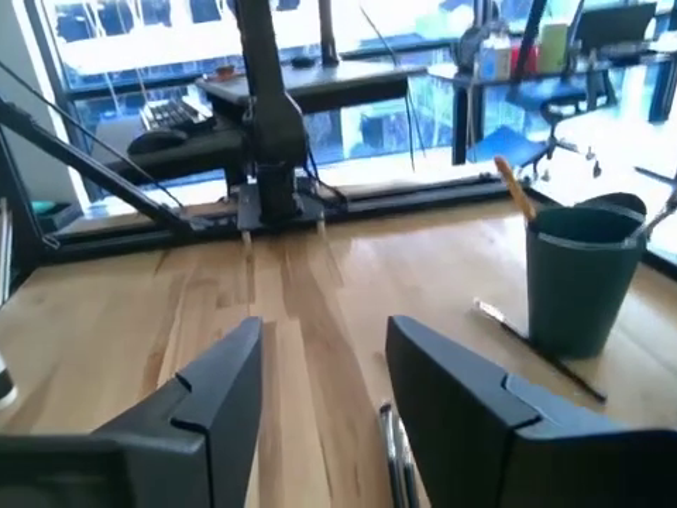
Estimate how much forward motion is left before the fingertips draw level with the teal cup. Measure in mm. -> About 205 mm
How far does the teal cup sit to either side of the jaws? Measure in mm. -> Right 203 mm
